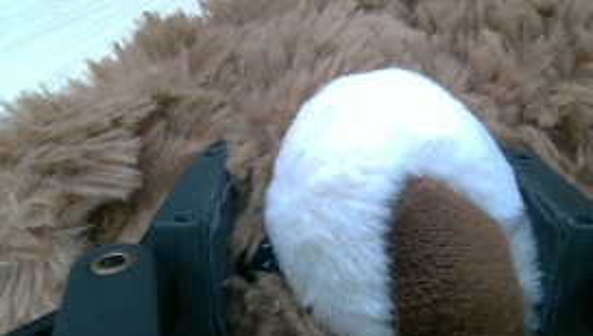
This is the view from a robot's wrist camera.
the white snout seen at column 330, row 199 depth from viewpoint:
8.4 cm
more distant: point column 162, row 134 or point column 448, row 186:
Point column 162, row 134
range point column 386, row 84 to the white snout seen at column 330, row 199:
2.6 cm
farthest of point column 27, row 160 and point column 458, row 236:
Point column 27, row 160
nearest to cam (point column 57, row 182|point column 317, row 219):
Point column 317, row 219
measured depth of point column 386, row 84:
9.2 cm
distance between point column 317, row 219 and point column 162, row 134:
5.8 cm
